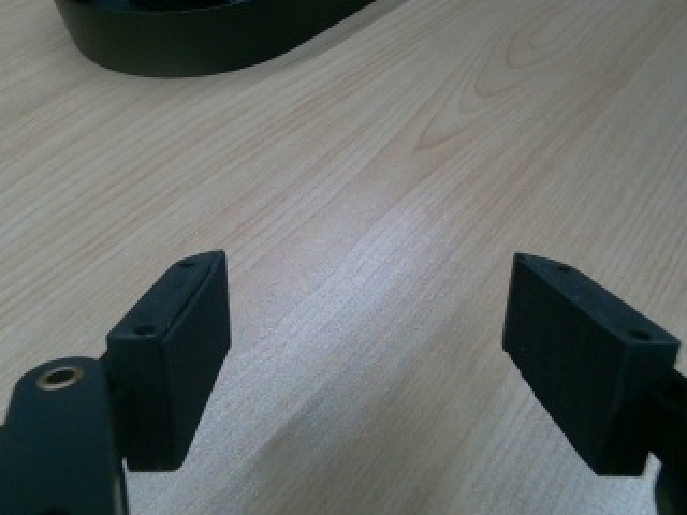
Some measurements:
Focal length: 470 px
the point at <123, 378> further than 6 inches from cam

No.

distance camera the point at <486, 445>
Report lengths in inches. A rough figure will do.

I'd estimate 5 inches.

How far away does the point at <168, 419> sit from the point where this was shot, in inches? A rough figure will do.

The camera is 3 inches from the point at <168, 419>.

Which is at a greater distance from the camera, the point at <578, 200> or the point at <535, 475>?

That's the point at <578, 200>.

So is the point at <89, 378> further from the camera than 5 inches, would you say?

No.

